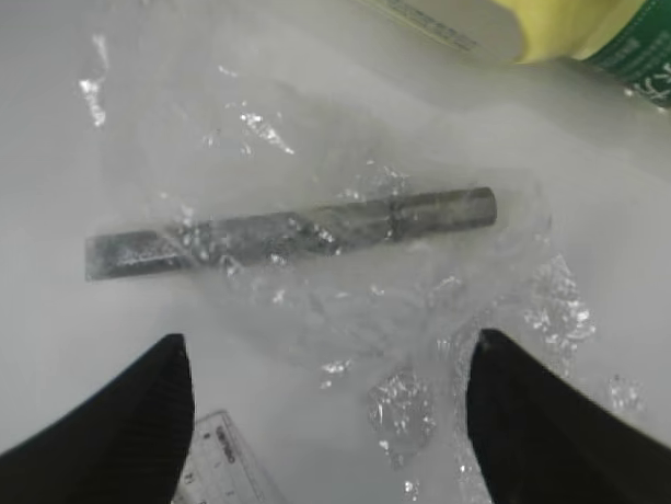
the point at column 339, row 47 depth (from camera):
175 millimeters
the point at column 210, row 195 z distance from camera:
178 millimeters
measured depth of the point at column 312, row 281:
182 millimeters
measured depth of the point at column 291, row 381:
184 millimeters
